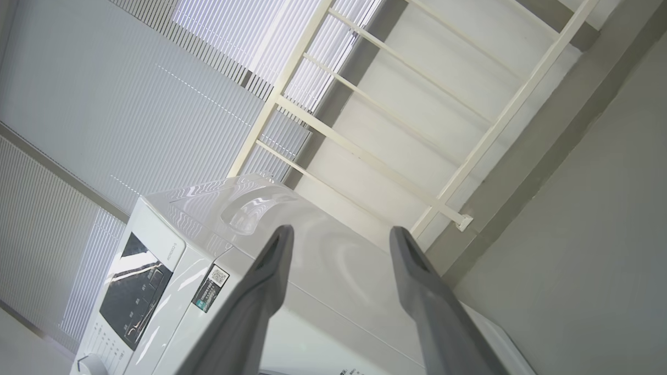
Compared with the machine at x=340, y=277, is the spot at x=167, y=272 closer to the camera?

Yes

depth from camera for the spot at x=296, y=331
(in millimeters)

306 millimeters

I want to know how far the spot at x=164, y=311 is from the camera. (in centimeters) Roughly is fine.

34 centimeters

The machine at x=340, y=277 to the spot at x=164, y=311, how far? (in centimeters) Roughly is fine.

25 centimeters

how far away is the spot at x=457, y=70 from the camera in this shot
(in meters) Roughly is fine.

0.97 meters

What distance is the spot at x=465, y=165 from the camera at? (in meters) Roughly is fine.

1.02 meters

